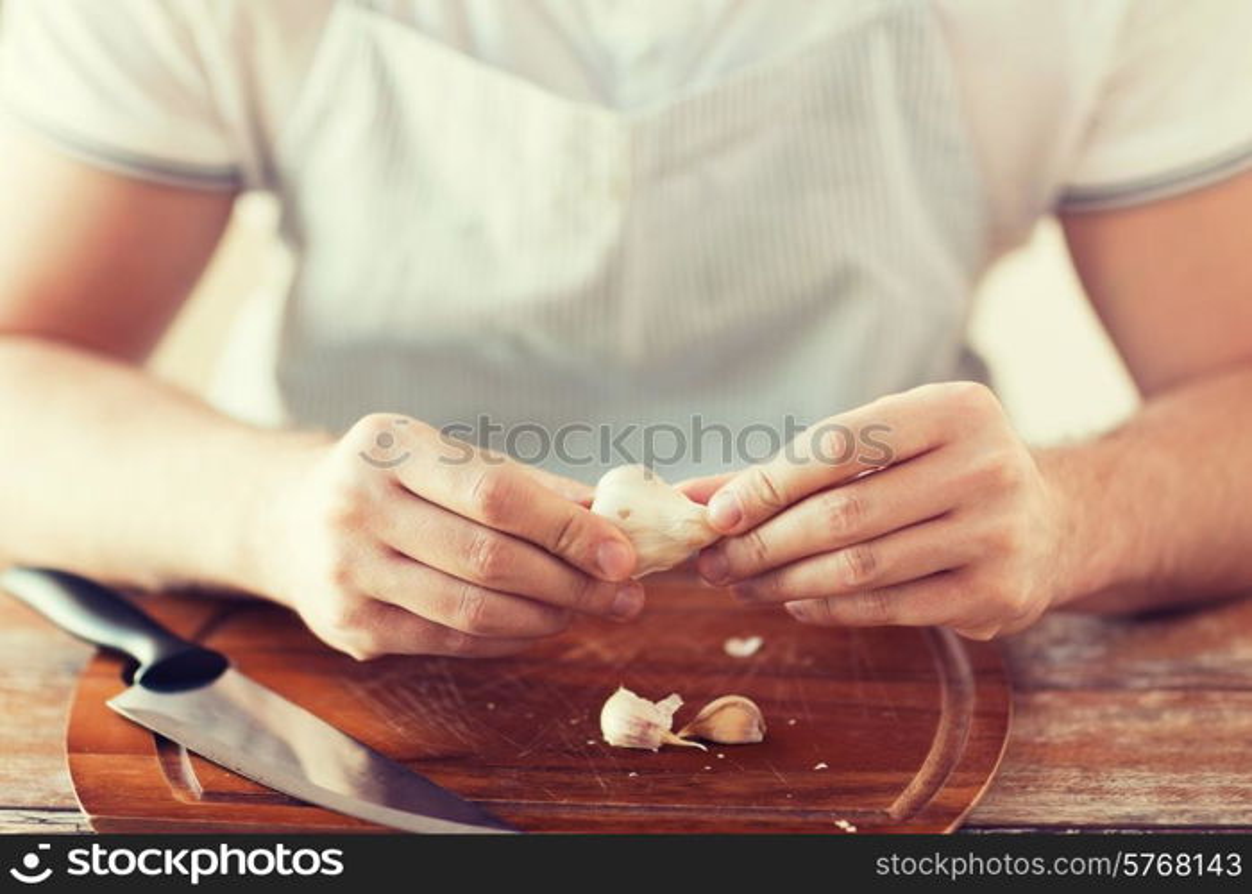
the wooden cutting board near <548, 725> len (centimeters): 31
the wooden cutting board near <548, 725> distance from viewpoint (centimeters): 69
